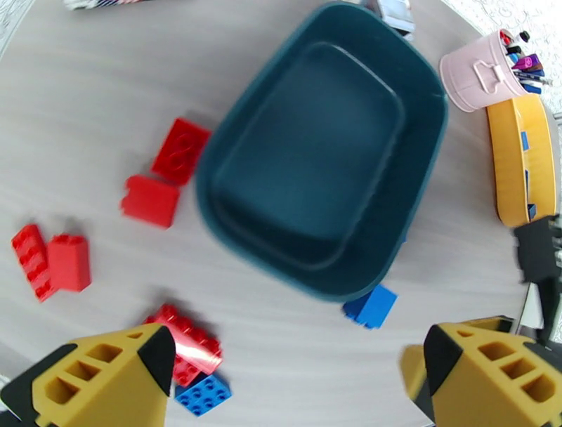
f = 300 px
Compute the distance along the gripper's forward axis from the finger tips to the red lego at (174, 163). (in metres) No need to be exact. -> about 0.15 m
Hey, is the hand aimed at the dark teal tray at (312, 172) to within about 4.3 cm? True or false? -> true
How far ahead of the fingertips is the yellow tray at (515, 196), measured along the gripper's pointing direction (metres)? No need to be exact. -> about 0.23 m
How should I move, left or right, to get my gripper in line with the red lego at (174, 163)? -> left
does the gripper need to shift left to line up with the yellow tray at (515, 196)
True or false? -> false
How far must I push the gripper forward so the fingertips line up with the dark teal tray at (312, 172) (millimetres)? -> about 200 mm
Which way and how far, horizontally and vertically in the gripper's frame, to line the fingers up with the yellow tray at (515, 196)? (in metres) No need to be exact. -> right 0.32 m, then down 0.05 m
